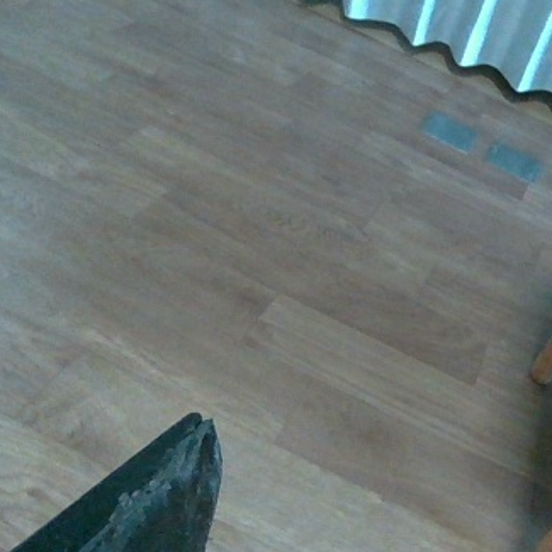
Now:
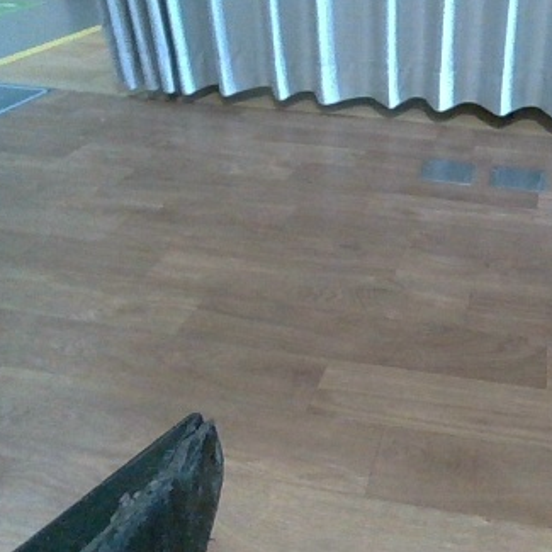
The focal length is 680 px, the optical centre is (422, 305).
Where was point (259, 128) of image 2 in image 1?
[276, 19]
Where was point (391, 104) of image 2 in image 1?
[415, 41]
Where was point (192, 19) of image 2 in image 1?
out of view
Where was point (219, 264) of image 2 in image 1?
[196, 156]
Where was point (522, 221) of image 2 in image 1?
[503, 208]
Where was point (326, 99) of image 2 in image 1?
[353, 12]
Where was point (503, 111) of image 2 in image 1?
[521, 87]
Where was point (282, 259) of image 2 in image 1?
[261, 171]
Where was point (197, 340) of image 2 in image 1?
[153, 231]
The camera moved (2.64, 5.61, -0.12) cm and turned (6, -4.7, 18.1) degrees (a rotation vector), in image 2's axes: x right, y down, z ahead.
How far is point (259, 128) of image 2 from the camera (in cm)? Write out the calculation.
Match in image 1: (276, 19)
Lens distortion: small
With the camera's turn undone = (276, 19) rotated by (-6, 4.7, -18.1) degrees = (270, 150)
Disparity in y = 150 - 128 = 22 px
Pixels from centre = 150 - 305 = -155 px
Depth = (focal length * move down - pixels from centre * move ahead) / disparity = (680 * 5.61 - (-155) * (-0.12)) / 22 = (3814.8 - 18.6) / 22 = 3796.2 / 22 = 172.6 cm
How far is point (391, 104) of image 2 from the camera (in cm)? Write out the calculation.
Match in image 1: (415, 41)
Lens distortion: small
With the camera's turn undone = (415, 41) rotated by (-6, 4.7, -18.1) degrees = (401, 125)
Disparity in y = 125 - 104 = 21 px
Pixels from centre = 125 - 305 = -180 px
Depth = (focal length * move down - pixels from centre * move ahead) / disparity = (680 * 5.61 - (-180) * (-0.12)) / 21 = (3814.8 - 21.6) / 21 = 3793.2 / 21 = 180.6 cm
